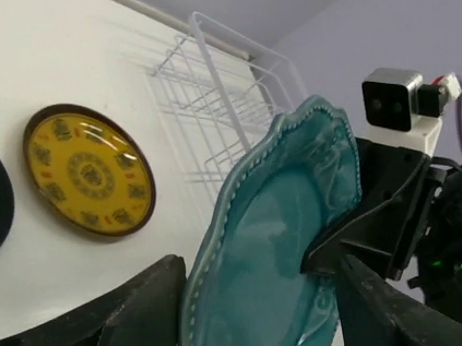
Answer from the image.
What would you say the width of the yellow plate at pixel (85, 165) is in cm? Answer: Around 14.7 centimeters
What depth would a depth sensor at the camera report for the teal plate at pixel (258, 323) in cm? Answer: Around 24.0 centimeters
